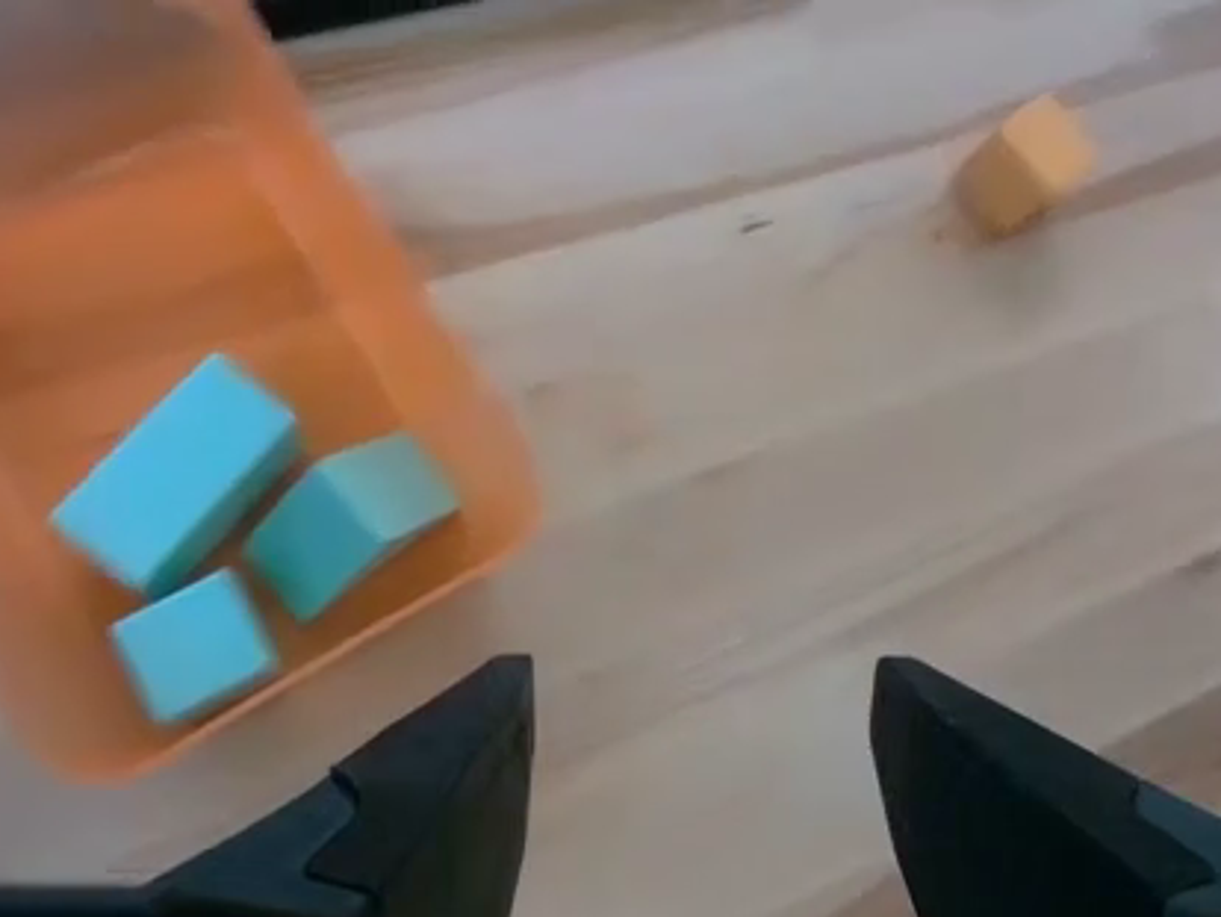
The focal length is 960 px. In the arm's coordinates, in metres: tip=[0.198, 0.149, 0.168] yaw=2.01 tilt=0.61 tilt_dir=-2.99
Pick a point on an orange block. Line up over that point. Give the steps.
Orange block: at (1027, 166)
Where the gripper would land: (546, 746)
Error right in the image: about 0.160 m
Error up in the image: about 0.197 m
Image right, in the arm's axes = (cos(yaw), sin(yaw)) = (cos(2.01), sin(2.01)) = (-0.425, 0.905)
Image up, in the arm's axes = (-sin(yaw), cos(yaw)) = (-0.905, -0.425)
Move = error right * image right + error up * image up = 0.160 * (-0.425, 0.905) + 0.197 * (-0.905, -0.425) = (-0.246, 0.061) m
Goal = tip + move = (0.198, 0.149) + (-0.246, 0.061) = (-0.048, 0.210) m
Distance to move = sqrt((-0.246)^2 + 0.061^2) = 0.253 m
Lined up before moving (within 0.02 m)? 0.253 >= 0.02, so no
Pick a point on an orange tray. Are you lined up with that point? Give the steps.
Orange tray: at (25, 181)
Where the gripper would land: (546, 746)
Error right in the image: about -0.161 m
Error up in the image: about 0.164 m
Image right, in the arm's axes = (cos(yaw), sin(yaw)) = (cos(2.01), sin(2.01)) = (-0.425, 0.905)
Image up, in the arm's axes = (-sin(yaw), cos(yaw)) = (-0.905, -0.425)
Move = error right * image right + error up * image up = -0.161 * (-0.425, 0.905) + 0.164 * (-0.905, -0.425) = (-0.080, -0.215) m
Goal = tip + move = (0.198, 0.149) + (-0.080, -0.215) = (0.118, -0.066) m
Distance to move = sqrt((-0.080)^2 + (-0.215)^2) = 0.229 m
Lined up (within 0.02 m)? 0.229 >= 0.02, so no
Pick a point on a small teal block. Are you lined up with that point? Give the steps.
Small teal block: at (163, 499)
Where the gripper would land: (546, 746)
Error right in the image: about -0.106 m
Error up in the image: about 0.062 m
Image right, in the arm's axes = (cos(yaw), sin(yaw)) = (cos(2.01), sin(2.01)) = (-0.425, 0.905)
Image up, in the arm's axes = (-sin(yaw), cos(yaw)) = (-0.905, -0.425)
Move = error right * image right + error up * image up = -0.106 * (-0.425, 0.905) + 0.062 * (-0.905, -0.425) = (-0.011, -0.122) m
Goal = tip + move = (0.198, 0.149) + (-0.011, -0.122) = (0.187, 0.027) m
Distance to move = sqrt((-0.011)^2 + (-0.122)^2) = 0.122 m
Lined up (within 0.02 m)? 0.122 >= 0.02, so no
